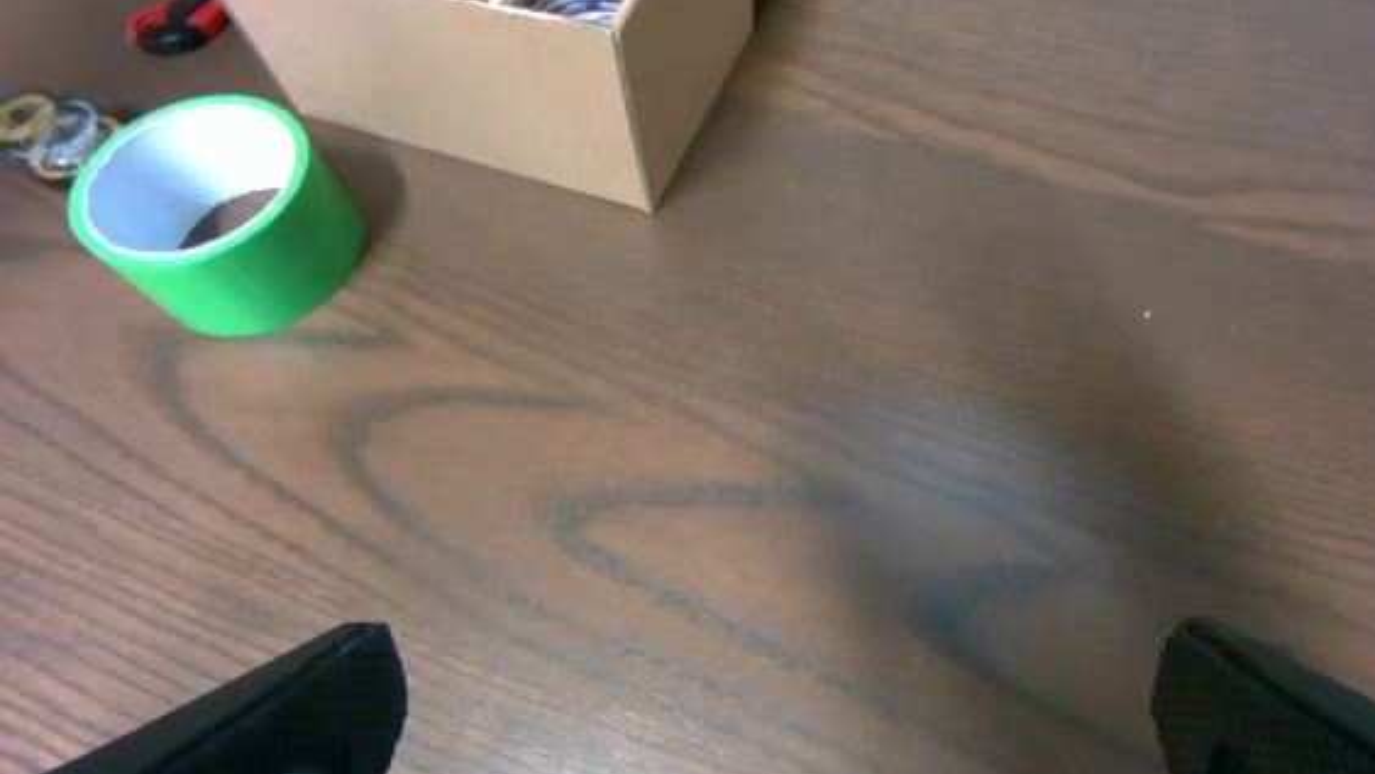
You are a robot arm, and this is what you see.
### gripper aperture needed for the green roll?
Best guess: 10 cm.

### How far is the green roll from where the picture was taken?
Its depth is about 34 cm.

